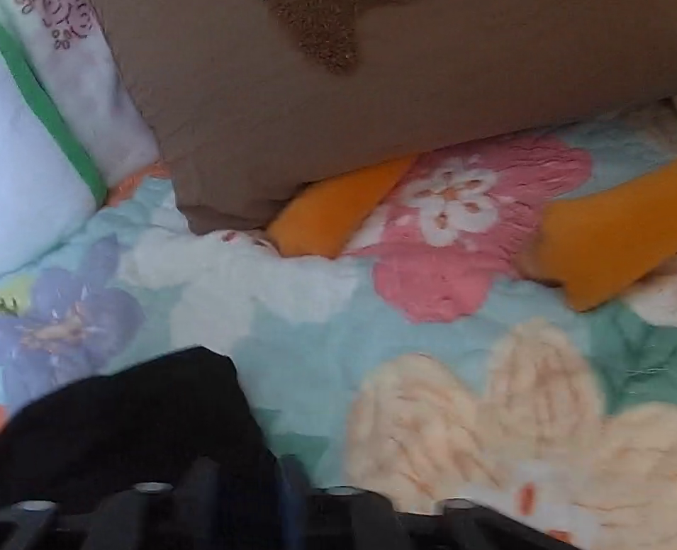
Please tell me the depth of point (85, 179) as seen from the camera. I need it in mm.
371 mm.
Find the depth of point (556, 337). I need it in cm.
19.9 cm.
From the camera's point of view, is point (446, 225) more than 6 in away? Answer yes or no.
Yes.
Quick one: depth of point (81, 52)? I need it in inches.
13.9 in.
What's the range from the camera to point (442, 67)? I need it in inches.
8.7 in.
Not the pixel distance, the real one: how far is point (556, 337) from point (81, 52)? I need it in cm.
37.9 cm.
